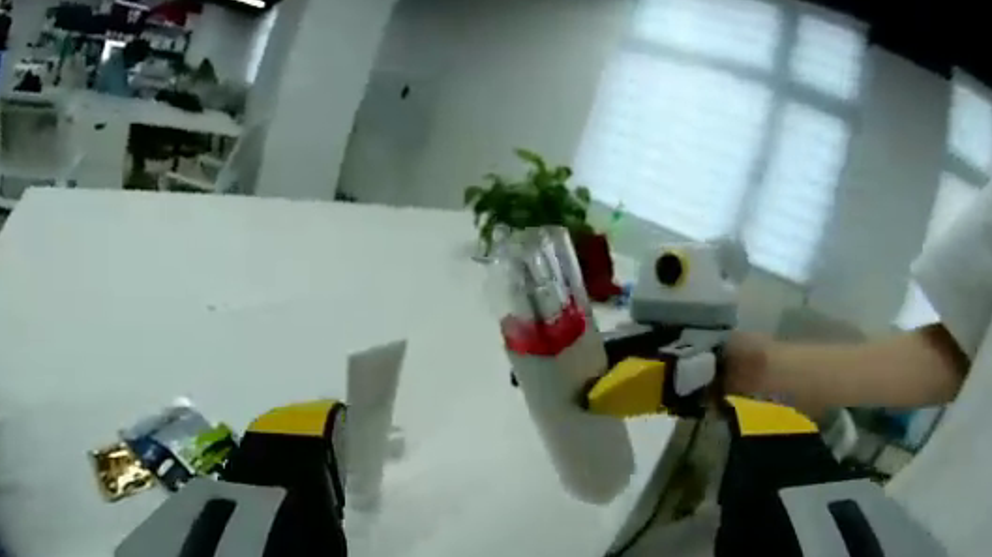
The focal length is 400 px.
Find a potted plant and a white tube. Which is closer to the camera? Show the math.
Potted plant: pixel (539, 199), depth ~ 109.3 cm
White tube: pixel (372, 372), depth ~ 26.2 cm
Depths: 26.2 < 109.3
Answer: white tube
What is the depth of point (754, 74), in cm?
215.8
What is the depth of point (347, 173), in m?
3.813
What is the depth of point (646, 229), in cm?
249.7
